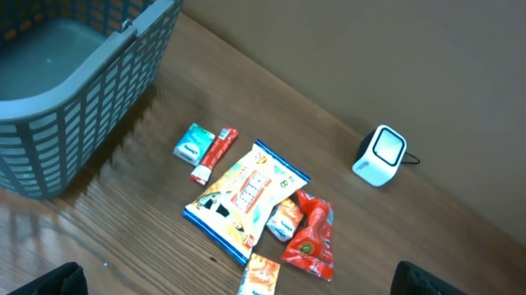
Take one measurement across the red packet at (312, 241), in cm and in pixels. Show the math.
True span ≈ 13.0 cm
Endpoints: (306, 270), (322, 200)
Span in pixels = √((322 - 306)² + (270 - 200)²) = 72 px
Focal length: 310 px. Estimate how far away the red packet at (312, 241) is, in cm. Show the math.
Depth = focal length · true span / span in pixels = 310 · 13.0 / 72 = 56.0 cm
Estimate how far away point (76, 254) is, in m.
0.441
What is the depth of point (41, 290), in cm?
7.5
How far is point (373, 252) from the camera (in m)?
0.649
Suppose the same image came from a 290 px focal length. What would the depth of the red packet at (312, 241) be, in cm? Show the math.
Depth = focal length · true span / span in pixels = 290 · 13.0 / 72 = 52.4 cm
